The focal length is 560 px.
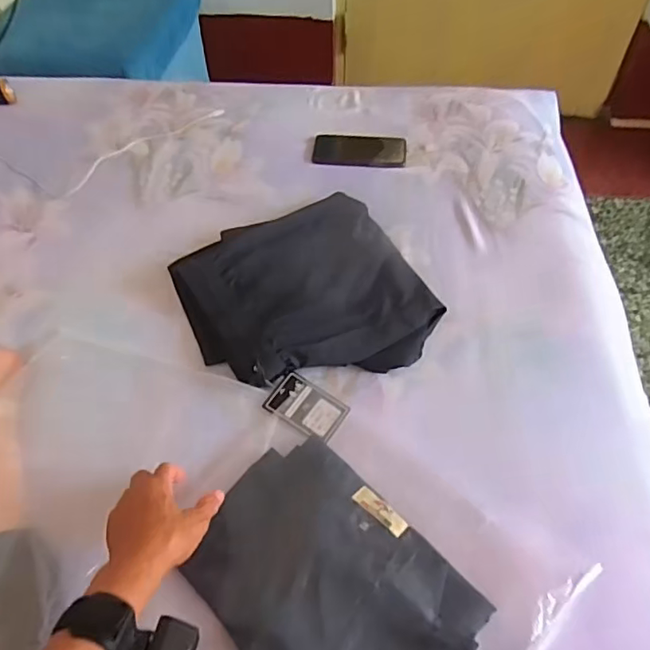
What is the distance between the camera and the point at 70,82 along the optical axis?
1.026 metres

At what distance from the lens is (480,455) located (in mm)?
599

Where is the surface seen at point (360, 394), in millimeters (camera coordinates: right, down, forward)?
(42, 83, 657)

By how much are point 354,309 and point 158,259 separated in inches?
11.53

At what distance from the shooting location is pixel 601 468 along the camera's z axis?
1.890 ft

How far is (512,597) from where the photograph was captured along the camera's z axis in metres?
0.511

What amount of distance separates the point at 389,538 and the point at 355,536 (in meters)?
0.032

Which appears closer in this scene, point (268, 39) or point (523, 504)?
point (523, 504)

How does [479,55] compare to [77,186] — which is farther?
[479,55]

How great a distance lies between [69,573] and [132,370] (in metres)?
0.240

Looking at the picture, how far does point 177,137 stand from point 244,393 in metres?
0.514

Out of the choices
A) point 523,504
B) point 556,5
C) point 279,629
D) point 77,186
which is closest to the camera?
point 279,629

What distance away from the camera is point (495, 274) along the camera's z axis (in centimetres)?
75.8

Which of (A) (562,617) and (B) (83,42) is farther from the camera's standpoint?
(B) (83,42)

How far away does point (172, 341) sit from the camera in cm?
69.6

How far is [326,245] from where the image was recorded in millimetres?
748

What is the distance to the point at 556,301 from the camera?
71.7 cm

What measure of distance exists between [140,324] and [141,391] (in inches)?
3.86

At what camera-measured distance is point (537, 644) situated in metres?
0.475

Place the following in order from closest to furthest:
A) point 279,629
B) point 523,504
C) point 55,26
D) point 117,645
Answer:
point 117,645, point 279,629, point 523,504, point 55,26

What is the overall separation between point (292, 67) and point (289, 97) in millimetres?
795

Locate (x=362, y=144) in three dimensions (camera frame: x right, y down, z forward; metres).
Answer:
(0.063, -0.306, 0.941)

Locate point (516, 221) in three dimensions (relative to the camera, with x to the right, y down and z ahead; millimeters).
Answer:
(284, -153, 822)
